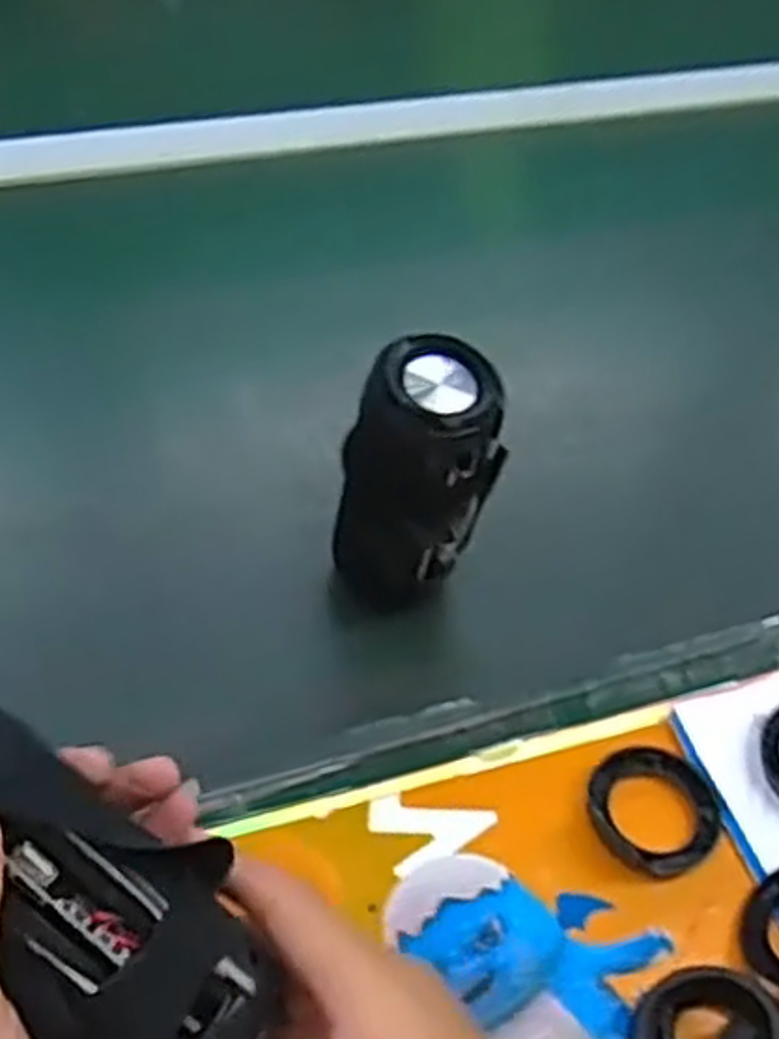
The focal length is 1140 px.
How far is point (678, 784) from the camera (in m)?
0.515
